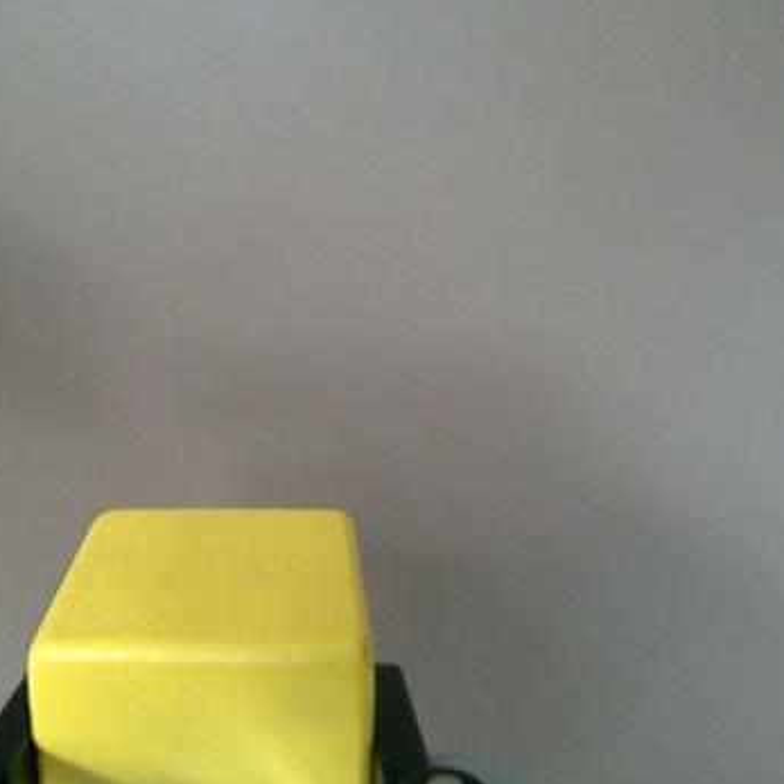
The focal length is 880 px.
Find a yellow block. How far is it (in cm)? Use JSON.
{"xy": [199, 663], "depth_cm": 11.8}
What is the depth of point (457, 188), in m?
0.286
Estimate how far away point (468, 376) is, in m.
0.300
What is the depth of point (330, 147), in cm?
28.7
